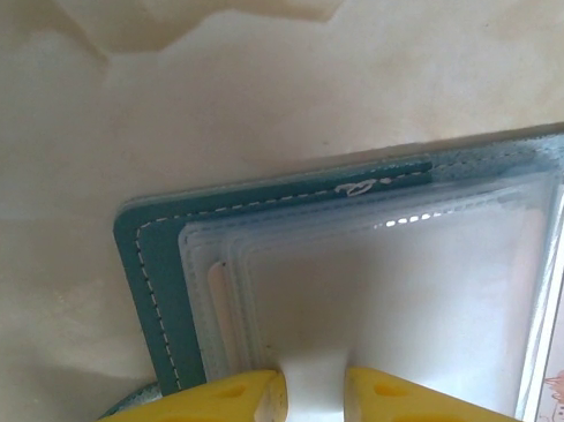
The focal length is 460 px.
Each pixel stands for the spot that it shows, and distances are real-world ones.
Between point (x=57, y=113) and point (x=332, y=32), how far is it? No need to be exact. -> 4 cm
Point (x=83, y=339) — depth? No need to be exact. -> 9 cm
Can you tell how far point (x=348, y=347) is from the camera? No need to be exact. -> 9 cm
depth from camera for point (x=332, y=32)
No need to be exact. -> 7 cm
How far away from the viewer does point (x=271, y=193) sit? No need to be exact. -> 8 cm
